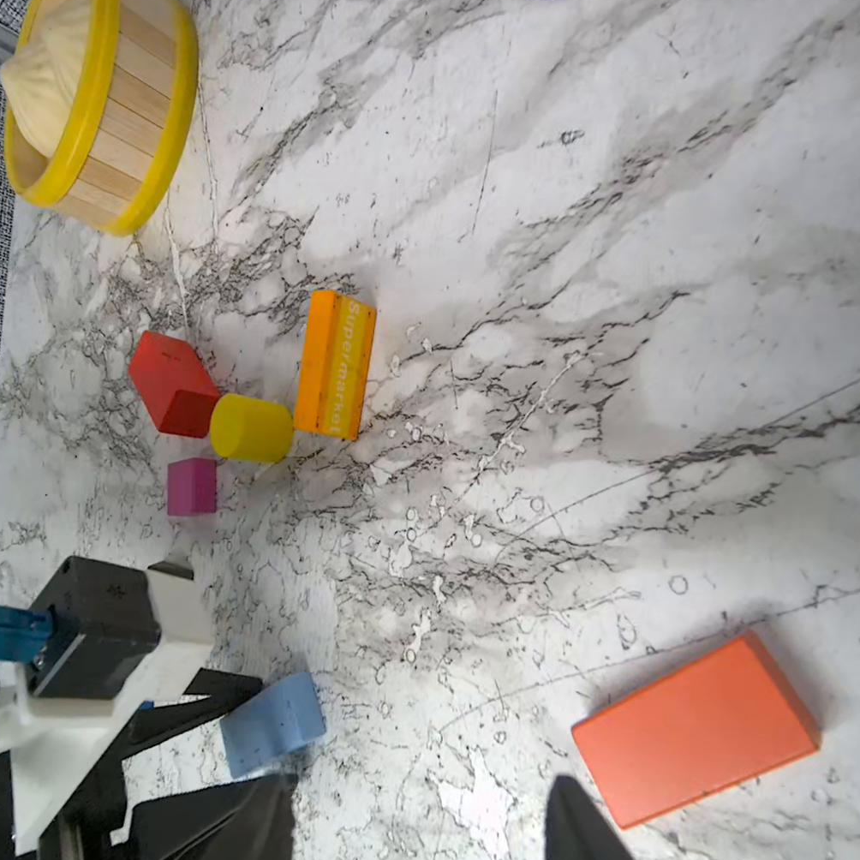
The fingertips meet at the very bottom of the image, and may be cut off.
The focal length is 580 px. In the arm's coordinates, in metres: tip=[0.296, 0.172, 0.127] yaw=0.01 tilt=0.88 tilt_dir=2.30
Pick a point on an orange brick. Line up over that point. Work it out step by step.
Orange brick: pixel (692, 731)
Going straight down, the gripper lands at: (623, 703)
Offset right in the image ≈ 0.019 m
Offset up in the image ≈ -0.004 m
Image right, in the arm's axes = (cos(yaw), sin(yaw)) = (cos(0.01), sin(0.01)) = (1.000, 0.010)
Image up, in the arm's axes = (-sin(yaw), cos(yaw)) = (-0.010, 1.000)
Move = offset right · image right + offset up · image up = 0.019 · (1.000, 0.010) + (-0.004) · (-0.010, 1.000) = (0.019, -0.004) m
Target = tip + move = (0.296, 0.172) + (0.019, -0.004) = (0.315, 0.168) m
Length of the move = √(0.019² + (-0.004)²) = 0.019 m
Lined up already (within 0.02 m)? 0.019 < 0.02, so yes
